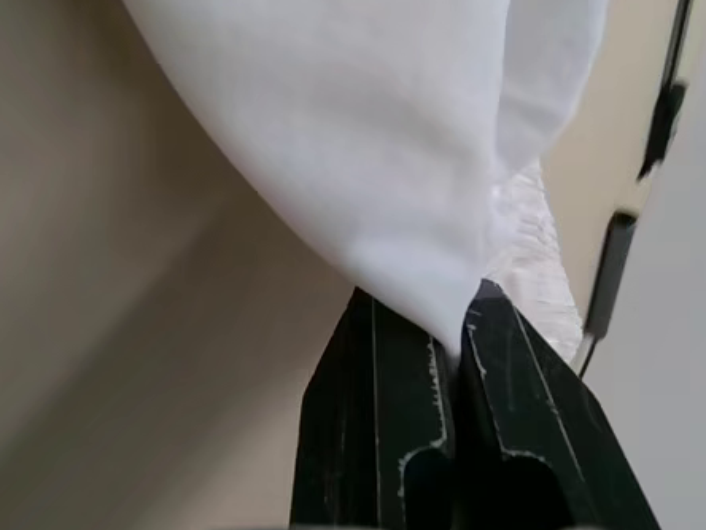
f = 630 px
| the point at (395,120) z-depth | 6.4 centimeters |
| viewer distance to the point at (54,296) | 7.7 centimeters |
| the point at (54,296) / the point at (54,268) distance | 0.4 centimeters |
| est. distance the point at (113,118) to the point at (473,370) | 4.7 centimeters |
| Euclidean the point at (344,218)–the point at (395,120) | 1.1 centimeters |
| lens-to-point at (54,268) distance | 7.5 centimeters |
